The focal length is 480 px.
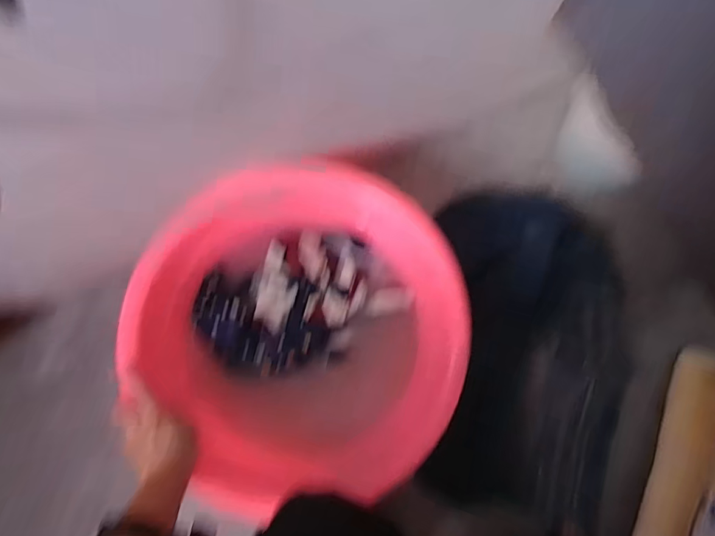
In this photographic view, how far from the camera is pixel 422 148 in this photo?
0.88m

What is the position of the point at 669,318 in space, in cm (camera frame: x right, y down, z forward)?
(54.5, 8.8, 83.6)

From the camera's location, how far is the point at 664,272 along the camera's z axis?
82.8 centimetres

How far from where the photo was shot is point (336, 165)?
0.82 metres

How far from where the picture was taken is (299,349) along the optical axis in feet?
2.52

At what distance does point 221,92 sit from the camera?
0.65 meters

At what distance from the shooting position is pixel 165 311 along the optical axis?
28.95 inches

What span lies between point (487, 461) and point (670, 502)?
0.28 metres

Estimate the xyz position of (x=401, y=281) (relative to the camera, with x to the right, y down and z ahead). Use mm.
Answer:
(73, 23, 796)

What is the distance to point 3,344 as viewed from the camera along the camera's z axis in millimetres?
843

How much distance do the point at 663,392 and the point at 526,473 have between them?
0.28 m

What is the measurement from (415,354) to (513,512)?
322 mm

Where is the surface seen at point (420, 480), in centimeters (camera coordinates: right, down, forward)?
(11.2, 37.8, 85.5)

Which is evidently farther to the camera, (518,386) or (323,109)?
(518,386)

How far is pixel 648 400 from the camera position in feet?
2.74

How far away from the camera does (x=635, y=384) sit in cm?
84.5

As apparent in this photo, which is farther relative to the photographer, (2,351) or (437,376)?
(2,351)

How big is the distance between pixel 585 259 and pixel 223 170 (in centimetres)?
62.8

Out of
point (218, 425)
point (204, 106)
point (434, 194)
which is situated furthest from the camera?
point (434, 194)

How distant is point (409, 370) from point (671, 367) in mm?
463

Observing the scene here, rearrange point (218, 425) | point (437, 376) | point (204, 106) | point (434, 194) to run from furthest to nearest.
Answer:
point (434, 194), point (218, 425), point (437, 376), point (204, 106)

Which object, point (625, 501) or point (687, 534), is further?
point (625, 501)

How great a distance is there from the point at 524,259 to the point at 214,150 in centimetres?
54.5
